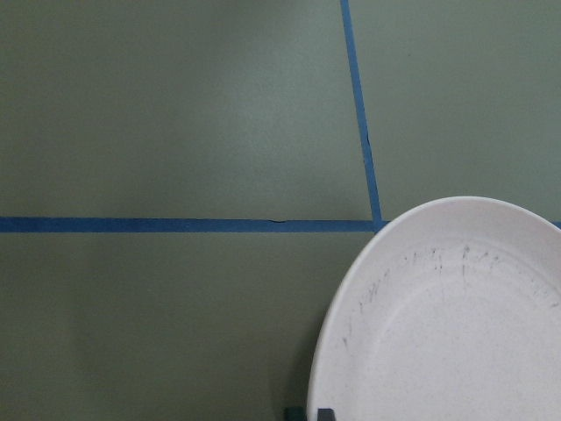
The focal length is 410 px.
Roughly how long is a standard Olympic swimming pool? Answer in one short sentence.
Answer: A standard Olympic swimming pool is 50 metres long.
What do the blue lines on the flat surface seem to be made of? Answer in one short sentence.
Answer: They seem to be made of strips of blue tape.
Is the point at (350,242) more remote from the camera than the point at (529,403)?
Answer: yep
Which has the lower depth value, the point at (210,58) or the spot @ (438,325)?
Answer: the spot @ (438,325)
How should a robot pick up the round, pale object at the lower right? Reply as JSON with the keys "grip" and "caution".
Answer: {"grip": "pinch the raised rim", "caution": "lift slowly and keep it level"}
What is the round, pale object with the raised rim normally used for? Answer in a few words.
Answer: Holding or serving food
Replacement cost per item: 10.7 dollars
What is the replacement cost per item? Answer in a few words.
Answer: 10.7 dollars
